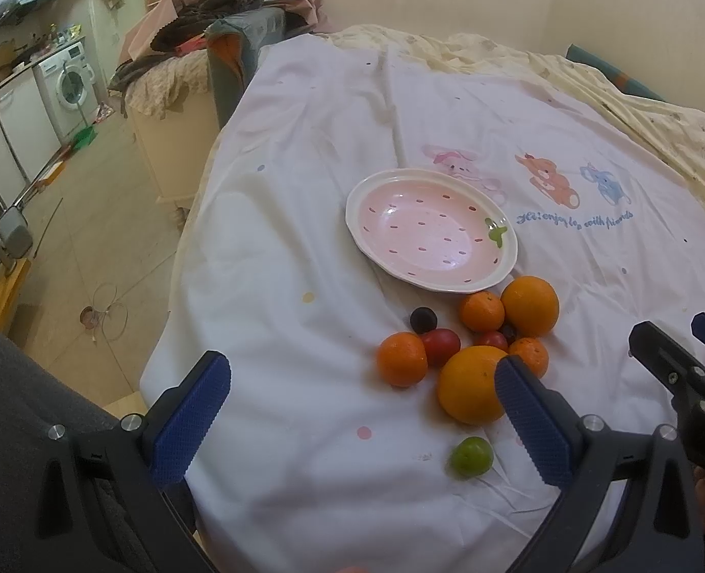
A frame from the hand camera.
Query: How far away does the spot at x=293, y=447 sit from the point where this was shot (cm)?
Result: 18.9 cm
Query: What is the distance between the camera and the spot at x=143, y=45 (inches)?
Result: 19.7 in
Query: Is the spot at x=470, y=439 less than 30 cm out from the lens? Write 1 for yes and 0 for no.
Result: 1
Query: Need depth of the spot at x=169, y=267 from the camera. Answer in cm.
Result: 90.5 cm
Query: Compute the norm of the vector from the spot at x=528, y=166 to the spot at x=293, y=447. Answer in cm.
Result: 52.8 cm
